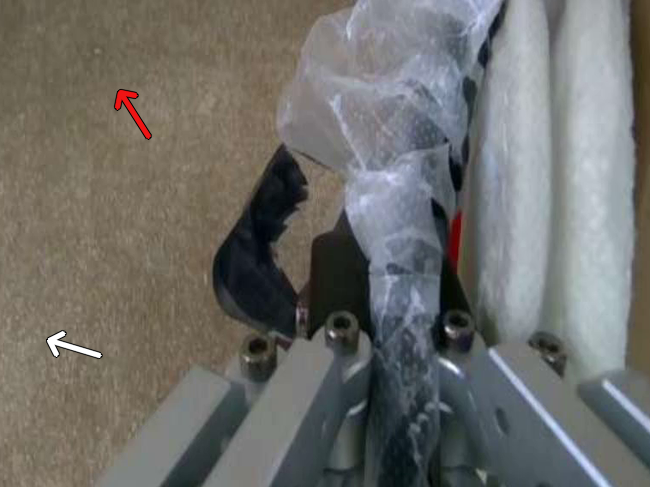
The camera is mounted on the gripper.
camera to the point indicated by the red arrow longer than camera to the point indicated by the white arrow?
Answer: Yep
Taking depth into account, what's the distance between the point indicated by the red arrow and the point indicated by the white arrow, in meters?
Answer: 0.209 metres
